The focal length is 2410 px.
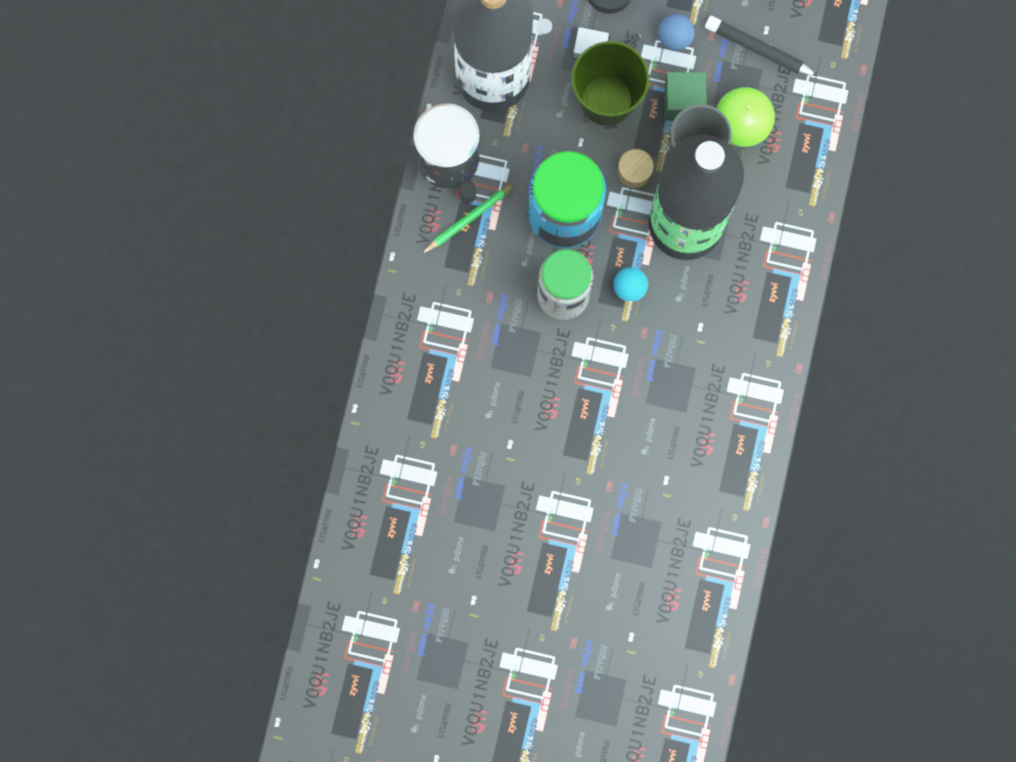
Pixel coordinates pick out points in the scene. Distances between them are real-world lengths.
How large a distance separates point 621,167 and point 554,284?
8.05 inches

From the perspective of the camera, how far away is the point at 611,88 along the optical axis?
2.849 metres

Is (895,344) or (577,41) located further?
(895,344)

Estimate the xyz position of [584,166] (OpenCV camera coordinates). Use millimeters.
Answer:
(86, -240, 2695)

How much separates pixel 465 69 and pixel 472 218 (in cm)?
18.9

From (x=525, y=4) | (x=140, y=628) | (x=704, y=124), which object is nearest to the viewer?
(x=525, y=4)

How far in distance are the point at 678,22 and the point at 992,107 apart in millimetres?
1072

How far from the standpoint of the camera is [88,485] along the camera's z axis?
363.2cm

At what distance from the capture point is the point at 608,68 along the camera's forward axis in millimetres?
2830

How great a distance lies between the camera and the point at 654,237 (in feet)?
9.190

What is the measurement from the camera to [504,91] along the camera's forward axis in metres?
2.768

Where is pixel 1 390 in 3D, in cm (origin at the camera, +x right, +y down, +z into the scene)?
(-76.9, 1.5, 365.5)

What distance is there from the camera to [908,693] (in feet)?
11.779

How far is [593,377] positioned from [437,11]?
3.741 feet

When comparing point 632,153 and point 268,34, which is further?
point 268,34

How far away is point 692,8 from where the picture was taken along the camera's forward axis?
2870 mm

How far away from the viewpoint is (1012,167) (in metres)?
3.725
